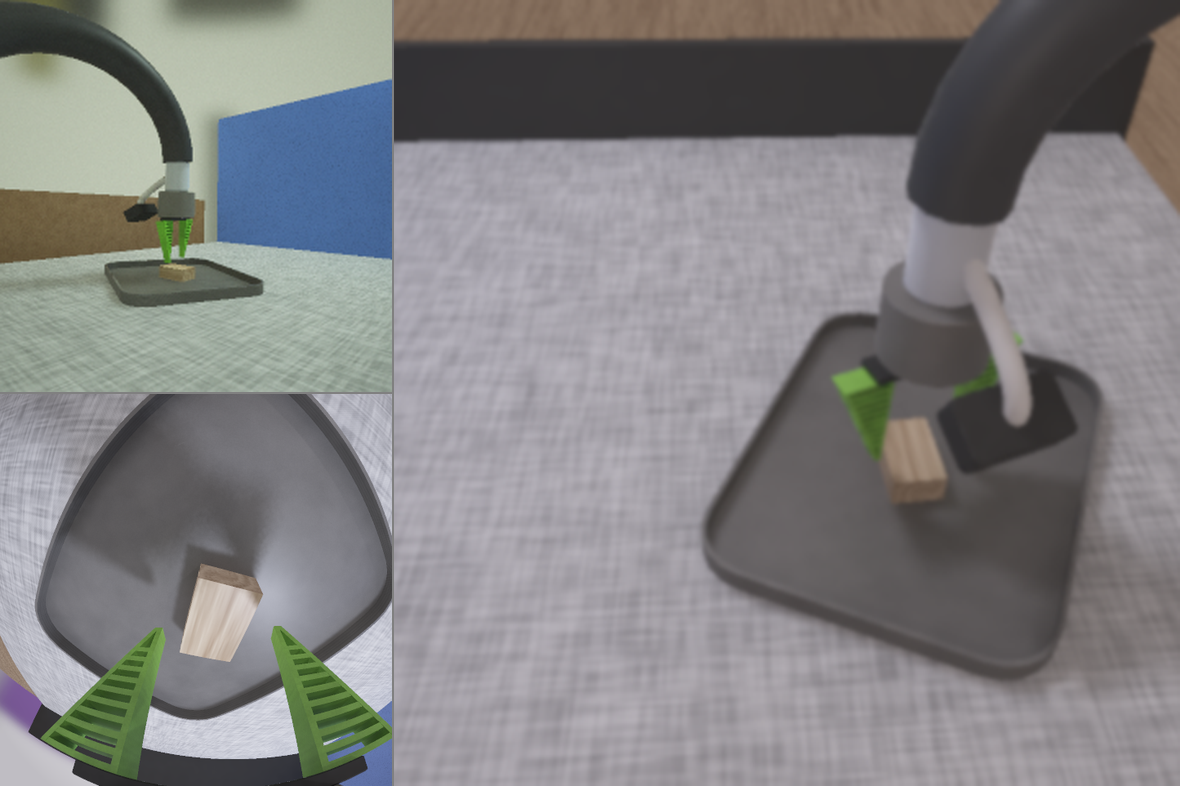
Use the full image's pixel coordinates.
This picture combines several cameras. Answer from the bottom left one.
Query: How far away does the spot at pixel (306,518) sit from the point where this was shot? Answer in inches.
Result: roughly 3.8 in
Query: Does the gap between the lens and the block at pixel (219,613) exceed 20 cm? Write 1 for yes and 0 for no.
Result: 0
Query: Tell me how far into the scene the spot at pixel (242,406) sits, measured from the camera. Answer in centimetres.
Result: roughly 6.8 cm
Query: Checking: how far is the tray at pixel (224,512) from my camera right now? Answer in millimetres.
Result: roughly 101 mm
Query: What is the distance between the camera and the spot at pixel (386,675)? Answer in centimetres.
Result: roughly 18.4 cm
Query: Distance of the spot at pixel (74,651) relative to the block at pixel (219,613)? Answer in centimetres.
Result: roughly 16.8 cm
